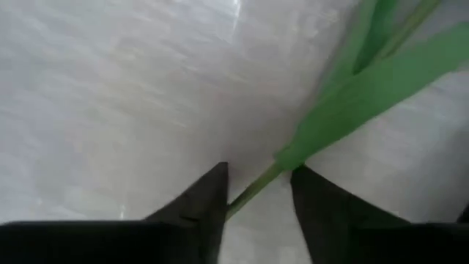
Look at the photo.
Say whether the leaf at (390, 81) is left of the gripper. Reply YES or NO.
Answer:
NO
